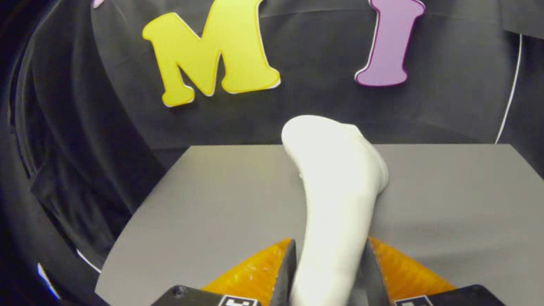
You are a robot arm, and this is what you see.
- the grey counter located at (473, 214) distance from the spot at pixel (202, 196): 0.275 meters
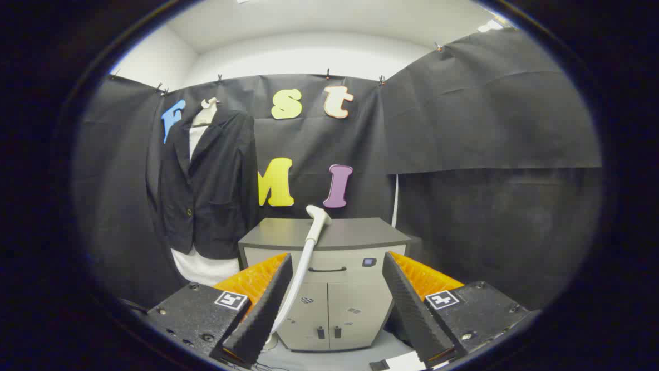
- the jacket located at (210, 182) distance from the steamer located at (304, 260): 0.427 meters
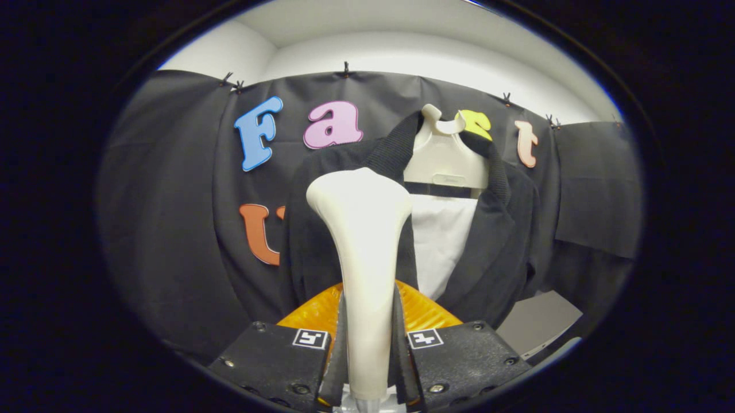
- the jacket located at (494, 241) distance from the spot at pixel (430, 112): 0.210 meters
